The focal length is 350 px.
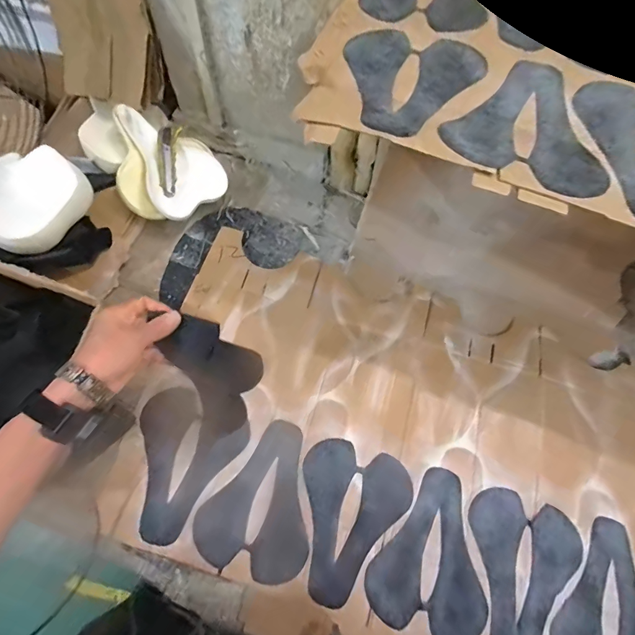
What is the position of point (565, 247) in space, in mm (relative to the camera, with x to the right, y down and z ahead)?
(499, -140, 700)

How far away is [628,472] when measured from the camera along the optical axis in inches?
26.26

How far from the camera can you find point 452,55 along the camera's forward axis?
0.488 m

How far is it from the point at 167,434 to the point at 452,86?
70.2 cm

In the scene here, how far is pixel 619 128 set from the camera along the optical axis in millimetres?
439

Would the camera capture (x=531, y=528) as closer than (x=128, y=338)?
No

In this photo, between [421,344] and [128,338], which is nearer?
[128,338]

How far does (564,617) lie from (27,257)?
1089mm

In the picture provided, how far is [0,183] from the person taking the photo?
0.632 meters

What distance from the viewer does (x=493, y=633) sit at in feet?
1.785

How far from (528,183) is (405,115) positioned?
16.5 centimetres

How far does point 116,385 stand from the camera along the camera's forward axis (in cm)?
39.9

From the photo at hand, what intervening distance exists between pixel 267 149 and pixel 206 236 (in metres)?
0.250

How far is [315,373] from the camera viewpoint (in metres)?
0.679

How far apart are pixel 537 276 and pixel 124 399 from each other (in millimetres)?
848

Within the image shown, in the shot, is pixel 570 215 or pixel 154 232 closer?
pixel 570 215

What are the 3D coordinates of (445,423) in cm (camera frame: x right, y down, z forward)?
(24.4, 20.1, 66.3)

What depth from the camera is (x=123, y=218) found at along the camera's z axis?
0.746 m

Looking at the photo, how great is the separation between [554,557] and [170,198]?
955 mm

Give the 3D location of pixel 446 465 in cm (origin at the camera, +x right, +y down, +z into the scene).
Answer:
(23.5, 26.9, 63.3)

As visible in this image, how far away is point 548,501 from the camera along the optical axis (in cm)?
61.3

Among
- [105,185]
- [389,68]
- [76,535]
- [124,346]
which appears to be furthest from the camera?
[105,185]

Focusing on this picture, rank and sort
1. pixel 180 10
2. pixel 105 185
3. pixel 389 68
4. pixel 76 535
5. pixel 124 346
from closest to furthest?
pixel 124 346 < pixel 389 68 < pixel 76 535 < pixel 180 10 < pixel 105 185
